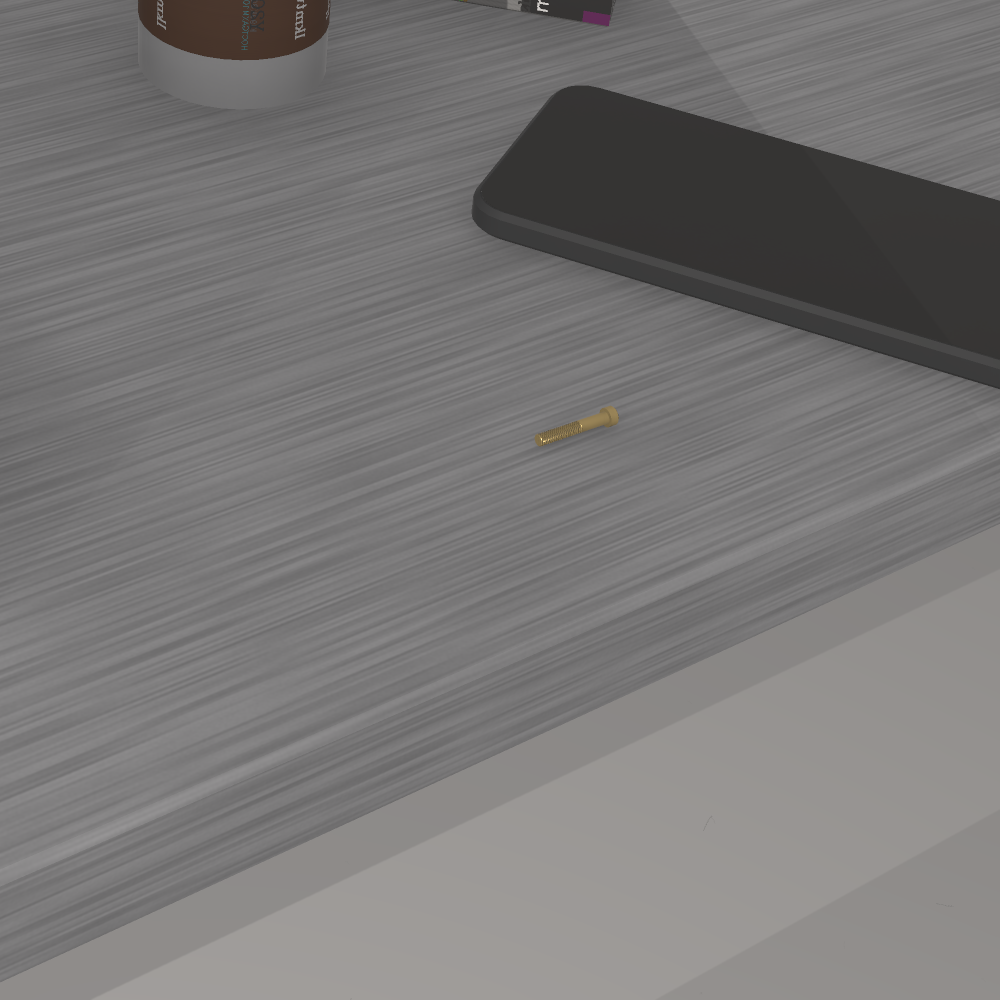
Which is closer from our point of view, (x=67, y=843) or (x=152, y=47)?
(x=67, y=843)

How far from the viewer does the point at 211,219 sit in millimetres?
579

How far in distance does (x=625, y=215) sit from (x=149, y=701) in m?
0.21

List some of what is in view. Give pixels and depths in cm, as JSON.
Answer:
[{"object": "bolt", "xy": [579, 426], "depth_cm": 52.2}]

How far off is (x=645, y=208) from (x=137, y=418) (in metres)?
0.15

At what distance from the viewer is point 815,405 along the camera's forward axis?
1.784 feet

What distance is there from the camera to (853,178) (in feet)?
2.01

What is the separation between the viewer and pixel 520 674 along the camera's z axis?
470 mm

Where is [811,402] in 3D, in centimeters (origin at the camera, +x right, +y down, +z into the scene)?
(7.4, -2.3, 54.5)

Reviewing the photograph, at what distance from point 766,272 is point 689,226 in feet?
0.09

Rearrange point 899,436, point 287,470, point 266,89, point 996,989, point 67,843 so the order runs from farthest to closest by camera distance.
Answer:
point 996,989 → point 266,89 → point 899,436 → point 287,470 → point 67,843

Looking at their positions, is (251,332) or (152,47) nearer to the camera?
(251,332)

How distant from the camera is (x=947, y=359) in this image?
0.56 meters

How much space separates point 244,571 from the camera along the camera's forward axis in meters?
0.48

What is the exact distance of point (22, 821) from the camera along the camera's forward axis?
0.42 meters

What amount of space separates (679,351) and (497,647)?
119 millimetres

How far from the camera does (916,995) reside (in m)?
1.56

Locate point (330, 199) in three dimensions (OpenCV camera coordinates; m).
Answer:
(-0.044, -0.078, 0.592)
